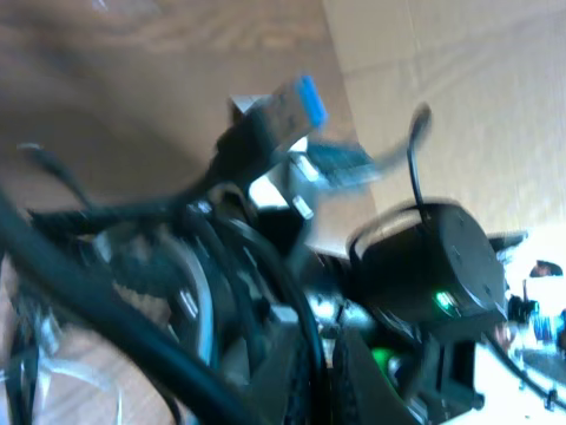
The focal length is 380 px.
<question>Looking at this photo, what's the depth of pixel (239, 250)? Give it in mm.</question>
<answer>176</answer>
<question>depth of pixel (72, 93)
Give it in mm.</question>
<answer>347</answer>
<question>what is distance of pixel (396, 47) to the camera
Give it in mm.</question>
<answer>748</answer>
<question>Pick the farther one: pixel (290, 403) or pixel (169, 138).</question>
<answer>pixel (169, 138)</answer>
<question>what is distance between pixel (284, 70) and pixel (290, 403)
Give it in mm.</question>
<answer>635</answer>
